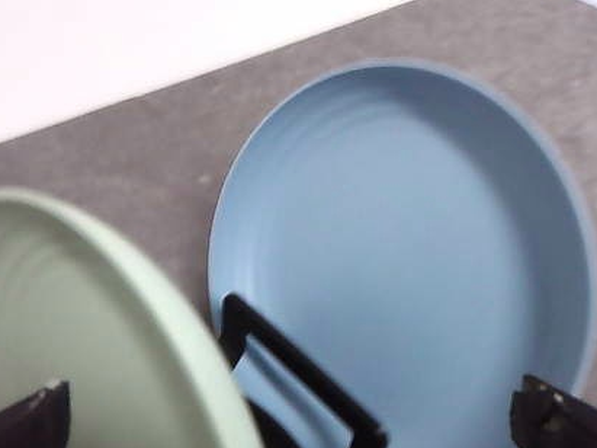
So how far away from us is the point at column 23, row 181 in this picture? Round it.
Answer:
Around 51 centimetres.
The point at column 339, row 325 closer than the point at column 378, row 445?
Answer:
no
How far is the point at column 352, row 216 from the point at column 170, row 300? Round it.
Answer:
The distance is about 15 centimetres.
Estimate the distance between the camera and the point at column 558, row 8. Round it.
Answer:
The point at column 558, row 8 sits about 81 centimetres away.
